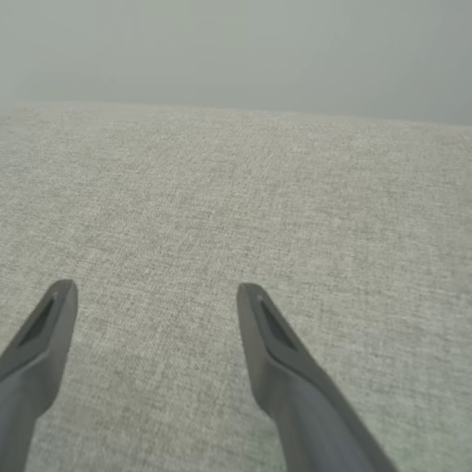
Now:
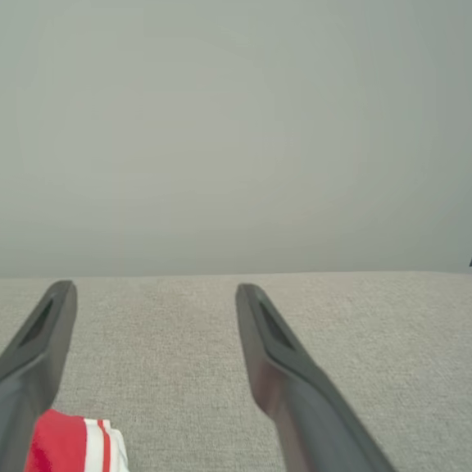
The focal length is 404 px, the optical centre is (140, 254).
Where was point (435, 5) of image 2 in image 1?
out of view
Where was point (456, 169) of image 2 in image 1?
out of view
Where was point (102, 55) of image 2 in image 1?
out of view
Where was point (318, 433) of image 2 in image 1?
on the gripper
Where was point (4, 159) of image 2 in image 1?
out of view
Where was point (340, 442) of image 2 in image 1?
on the gripper
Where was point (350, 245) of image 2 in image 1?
out of view
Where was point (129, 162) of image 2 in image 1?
out of view
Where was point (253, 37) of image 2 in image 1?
out of view
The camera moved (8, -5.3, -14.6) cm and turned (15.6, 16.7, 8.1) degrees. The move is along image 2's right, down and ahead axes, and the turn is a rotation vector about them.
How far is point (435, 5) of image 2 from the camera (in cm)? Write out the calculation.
In image 1: out of view, so can't triangulate
Estimated depth ≈ 42.1 cm
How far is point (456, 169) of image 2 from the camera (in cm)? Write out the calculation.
In image 1: out of view, so can't triangulate
Estimated depth ≈ 50.2 cm
